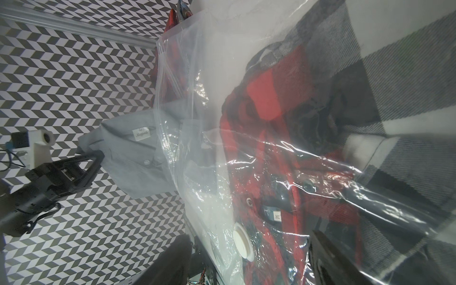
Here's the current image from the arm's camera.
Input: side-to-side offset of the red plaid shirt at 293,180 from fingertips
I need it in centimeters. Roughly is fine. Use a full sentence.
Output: Measured sideways from the fingers, the position of the red plaid shirt at 293,180 is 5 cm right.
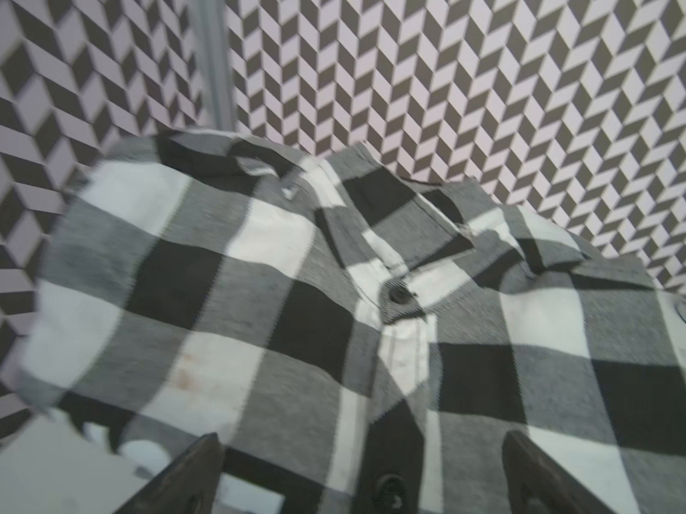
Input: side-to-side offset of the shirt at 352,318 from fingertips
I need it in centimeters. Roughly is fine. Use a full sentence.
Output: Measured sideways from the fingers, the position of the shirt at 352,318 is 1 cm right.
